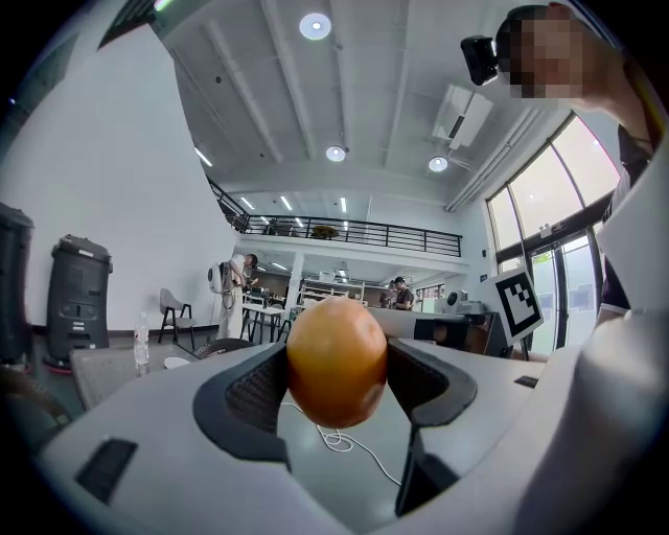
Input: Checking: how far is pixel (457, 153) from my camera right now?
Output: 3239mm
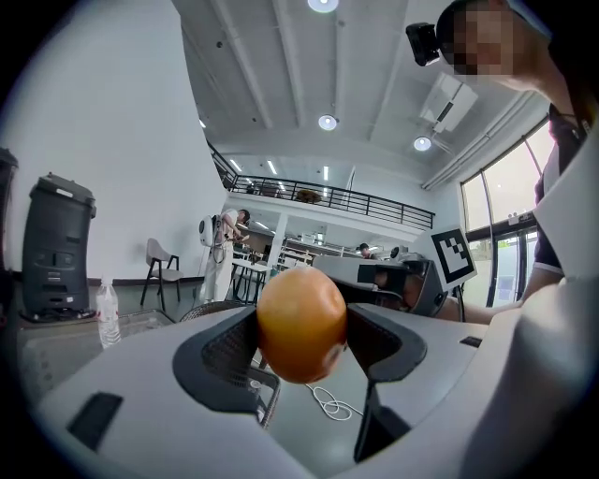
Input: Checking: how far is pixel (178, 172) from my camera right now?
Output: 1576mm
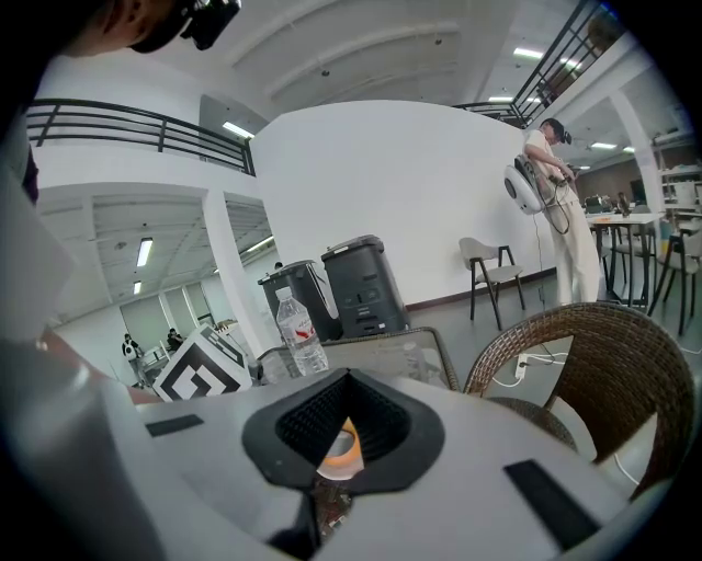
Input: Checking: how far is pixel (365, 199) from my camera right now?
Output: 1822mm
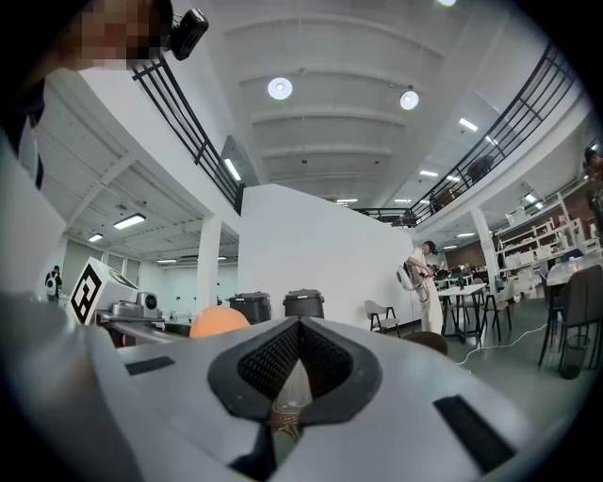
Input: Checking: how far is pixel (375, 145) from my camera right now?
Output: 4481mm
